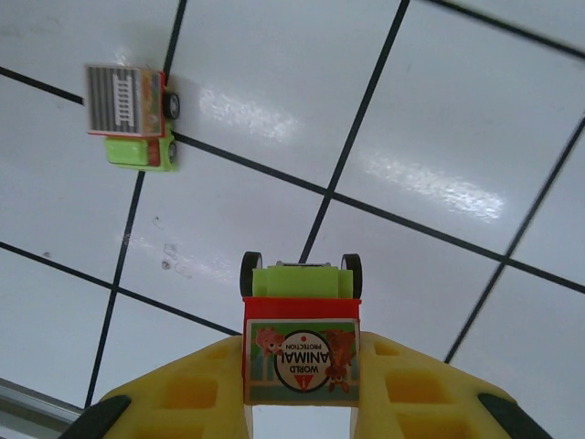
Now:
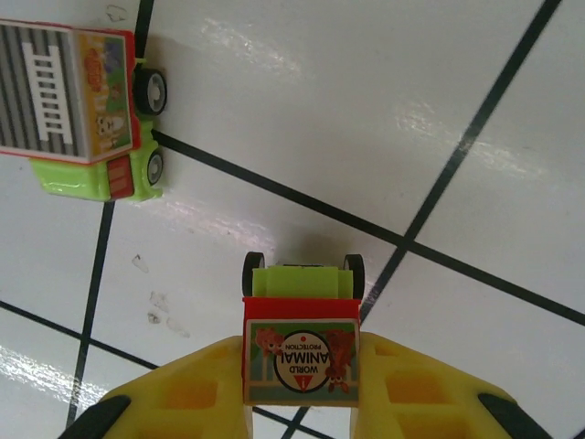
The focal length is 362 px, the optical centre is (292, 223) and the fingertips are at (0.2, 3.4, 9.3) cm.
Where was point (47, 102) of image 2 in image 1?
[122, 104]
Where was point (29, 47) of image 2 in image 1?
[116, 76]
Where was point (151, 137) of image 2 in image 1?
[170, 133]
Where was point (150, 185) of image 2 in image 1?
[169, 162]
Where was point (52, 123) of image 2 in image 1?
[123, 116]
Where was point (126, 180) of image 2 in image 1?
[156, 155]
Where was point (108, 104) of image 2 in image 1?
[151, 107]
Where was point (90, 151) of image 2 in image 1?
[142, 130]
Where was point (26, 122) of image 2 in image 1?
[109, 115]
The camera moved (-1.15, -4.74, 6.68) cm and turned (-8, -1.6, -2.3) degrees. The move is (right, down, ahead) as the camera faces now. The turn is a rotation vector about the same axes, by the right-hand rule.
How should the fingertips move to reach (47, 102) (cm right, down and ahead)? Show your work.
Match in image 1: (122, 104)
Lens distortion: small
With the camera's turn undone = (122, 104) rotated by (8, 1.6, 2.3) degrees = (131, 40)
Disparity in x = 131 - 47 = 84 px
Pixels from centre = 131 - 292 = -161 px
Depth = (focal length * move right - pixels from centre * move ahead) / disparity = (362 * (-1.15) - (-161) * 6.68) / 84 = (-416.3 - (-1075.48)) / 84 = 659.18 / 84 = 7.8 cm
Right of the camera = (x - centre x) * depth / focal length = (47 - 292) * 7.8 / 362 = -5.3 cm
Down from the camera = (y - centre y) * depth / focal length = (102 - 223) * 7.8 / 362 = -2.6 cm
From the fingertips = (right, down, depth) - fingertips = (-5.3, -2.6, 7.8) - (0.2, 3.4, 9.3) = (-5.5, -6.0, -1.5) cm
Would the fingertips close on that exact spot? no
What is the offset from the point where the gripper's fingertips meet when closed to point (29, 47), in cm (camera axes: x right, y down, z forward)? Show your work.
Match in image 1: (116, 76)
Lens distortion: small
With the camera's turn undone = (116, 76) rotated by (8, 1.6, 2.3) degrees = (124, 8)
Disparity in x = 124 - 29 = 95 px
Pixels from centre = 124 - 292 = -168 px
Depth = (focal length * move right - pixels from centre * move ahead) / disparity = (362 * (-1.15) - (-168) * 6.68) / 95 = (-416.3 - (-1122.24)) / 95 = 705.94 / 95 = 7.4 cm
Right of the camera = (x - centre x) * depth / focal length = (29 - 292) * 7.4 / 362 = -5.4 cm
Down from the camera = (y - centre y) * depth / focal length = (47 - 223) * 7.4 / 362 = -3.6 cm
From the fingertips = (right, down, depth) - fingertips = (-5.4, -3.6, 7.4) - (0.2, 3.4, 9.3) = (-5.6, -7.0, -1.9) cm
Would the fingertips close on that exact spot? no
